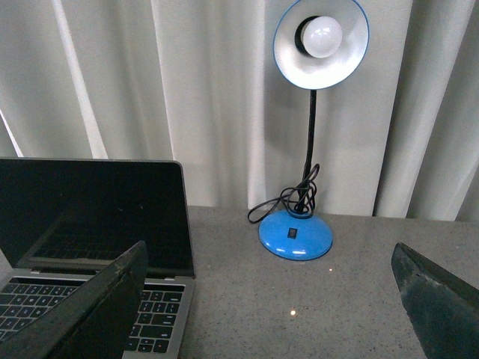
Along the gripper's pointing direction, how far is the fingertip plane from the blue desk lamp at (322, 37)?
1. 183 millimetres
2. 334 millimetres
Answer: 2
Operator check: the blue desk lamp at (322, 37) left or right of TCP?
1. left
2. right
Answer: 2
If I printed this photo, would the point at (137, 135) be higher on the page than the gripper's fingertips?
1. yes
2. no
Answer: 1
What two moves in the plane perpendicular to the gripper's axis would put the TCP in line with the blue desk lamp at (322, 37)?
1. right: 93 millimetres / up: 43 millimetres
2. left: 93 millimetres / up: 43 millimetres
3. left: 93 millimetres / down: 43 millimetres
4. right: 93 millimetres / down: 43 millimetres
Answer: 1
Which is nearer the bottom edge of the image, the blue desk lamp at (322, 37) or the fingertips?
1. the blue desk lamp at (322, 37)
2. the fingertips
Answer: 2
